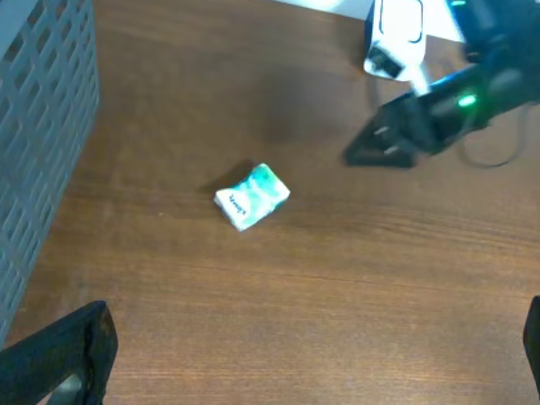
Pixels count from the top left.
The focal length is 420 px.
the small teal packet measured width ... 4.9 cm
the small teal packet actual length ... 7.3 cm
measured depth of the small teal packet ... 48.6 cm
